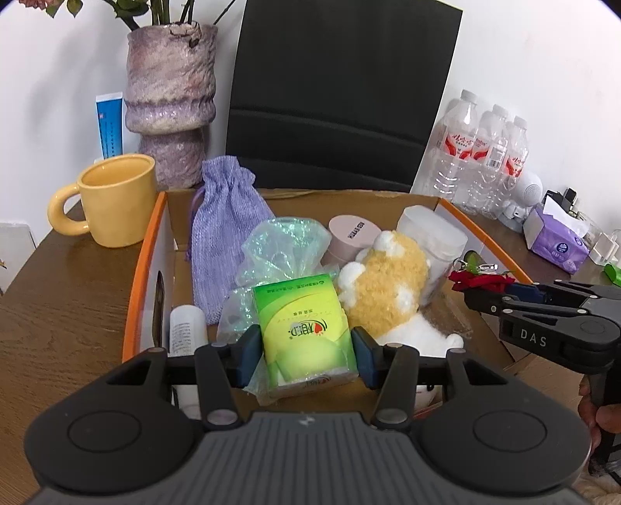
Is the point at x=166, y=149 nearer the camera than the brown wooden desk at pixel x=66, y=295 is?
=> No.
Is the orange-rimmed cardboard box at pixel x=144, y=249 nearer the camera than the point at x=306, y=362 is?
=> No.
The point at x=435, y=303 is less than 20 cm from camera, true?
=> No.
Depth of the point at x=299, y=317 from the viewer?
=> 15.1 cm.
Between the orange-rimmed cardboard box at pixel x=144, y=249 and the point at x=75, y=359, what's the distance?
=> 11.5 cm.
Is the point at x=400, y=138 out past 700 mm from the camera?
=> No.
